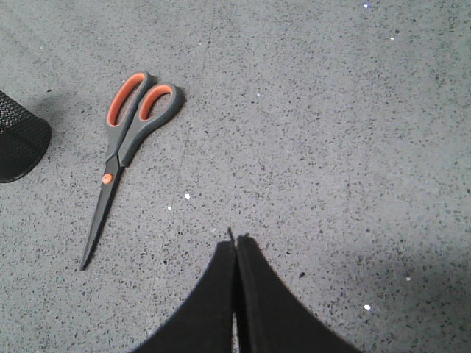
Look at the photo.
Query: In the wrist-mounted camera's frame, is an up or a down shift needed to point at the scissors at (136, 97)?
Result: up
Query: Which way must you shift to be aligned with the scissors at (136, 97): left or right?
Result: left
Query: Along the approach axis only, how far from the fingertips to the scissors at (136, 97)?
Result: 262 mm
